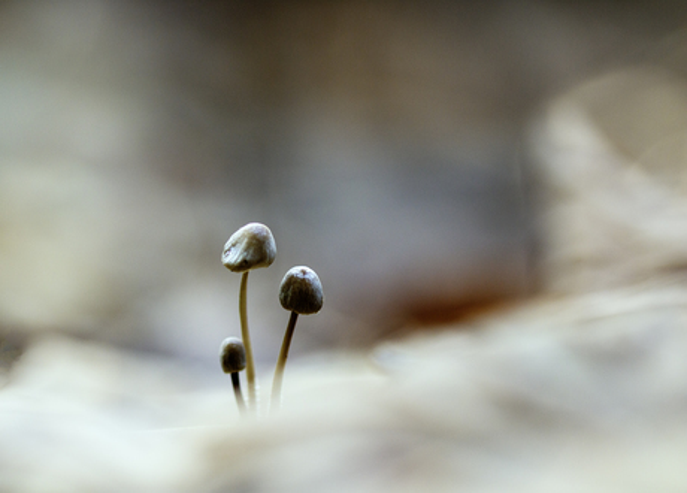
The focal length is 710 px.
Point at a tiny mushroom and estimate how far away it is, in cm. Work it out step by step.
Pixel: (299, 304)
Edge pixels: (272, 410), (306, 268)
Span in the image = sqrt((306 - 272)^2 + (410 - 268)^2) = 146 px
Real span: about 2.4 cm
Distance = focal length * real span / span in the image = 710 * 2.4 / 146 = 11.7 cm
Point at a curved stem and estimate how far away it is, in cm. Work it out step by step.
Pixel: (247, 342)
Edge pixels: (244, 272), (253, 410)
Span in the image = sqrt((253 - 244)^2 + (410 - 272)^2) = 138 px
Real span: about 2.5 cm
Distance = focal length * real span / span in the image = 710 * 2.5 / 138 = 12.9 cm
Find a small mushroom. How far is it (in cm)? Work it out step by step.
Pixel: (244, 262)
Edge pixels: (250, 223), (251, 407)
Span in the image = sqrt((251 - 250)^2 + (407 - 223)^2) = 184 px
Real span: about 3.0 cm
Distance = focal length * real span / span in the image = 710 * 3.0 / 184 = 11.6 cm
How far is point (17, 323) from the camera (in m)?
0.175
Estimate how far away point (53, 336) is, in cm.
17.6
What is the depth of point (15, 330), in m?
0.173
